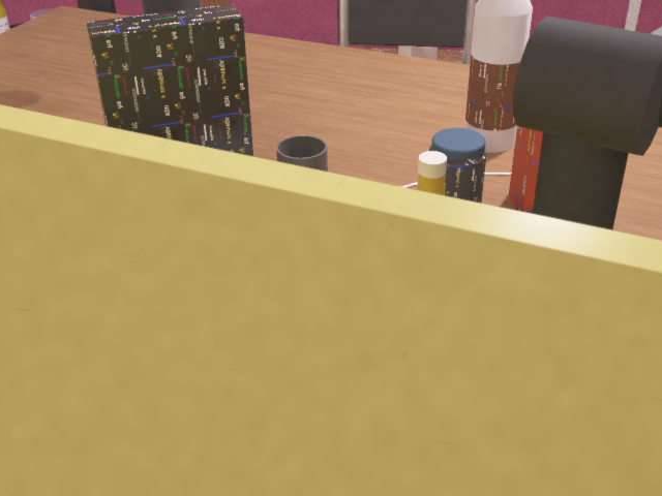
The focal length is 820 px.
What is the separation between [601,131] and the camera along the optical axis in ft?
2.179

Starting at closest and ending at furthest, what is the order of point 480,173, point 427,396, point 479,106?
point 427,396
point 480,173
point 479,106

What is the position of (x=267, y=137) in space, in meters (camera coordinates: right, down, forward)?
(-0.112, -0.193, 1.435)

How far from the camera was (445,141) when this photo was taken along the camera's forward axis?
1119mm

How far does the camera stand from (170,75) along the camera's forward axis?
1.040 metres

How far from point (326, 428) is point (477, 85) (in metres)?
1.027

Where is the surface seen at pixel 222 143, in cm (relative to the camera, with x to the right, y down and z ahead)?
(-14.8, -14.3, 111.6)

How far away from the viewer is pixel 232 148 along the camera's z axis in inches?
44.28

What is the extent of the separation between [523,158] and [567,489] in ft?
2.863

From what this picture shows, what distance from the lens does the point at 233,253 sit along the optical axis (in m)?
0.356

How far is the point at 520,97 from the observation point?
68.5 cm

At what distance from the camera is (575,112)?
0.665 metres

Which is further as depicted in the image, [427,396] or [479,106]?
[479,106]

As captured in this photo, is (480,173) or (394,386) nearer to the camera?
(394,386)

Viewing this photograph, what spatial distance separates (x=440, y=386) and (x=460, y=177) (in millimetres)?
793

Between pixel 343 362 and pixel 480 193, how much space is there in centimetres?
82.1

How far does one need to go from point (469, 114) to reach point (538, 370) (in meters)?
1.095

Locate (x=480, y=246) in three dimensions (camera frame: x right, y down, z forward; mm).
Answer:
(55, -1, 301)

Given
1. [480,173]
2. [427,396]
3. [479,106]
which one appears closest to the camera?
[427,396]

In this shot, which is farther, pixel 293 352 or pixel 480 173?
pixel 480 173

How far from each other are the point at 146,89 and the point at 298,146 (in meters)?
0.289

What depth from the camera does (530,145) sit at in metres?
1.137

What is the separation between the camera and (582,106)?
2.160ft
